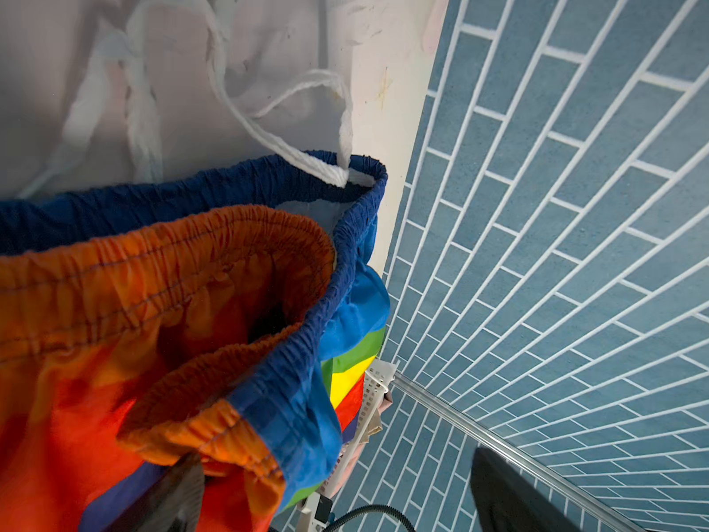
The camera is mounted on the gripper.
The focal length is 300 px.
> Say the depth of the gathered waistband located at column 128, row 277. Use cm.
8.0 centimetres
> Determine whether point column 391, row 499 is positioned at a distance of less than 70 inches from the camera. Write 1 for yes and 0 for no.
1
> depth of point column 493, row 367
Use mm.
663 millimetres
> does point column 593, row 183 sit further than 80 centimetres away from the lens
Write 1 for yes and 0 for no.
0
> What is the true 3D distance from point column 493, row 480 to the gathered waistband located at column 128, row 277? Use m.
0.112 metres
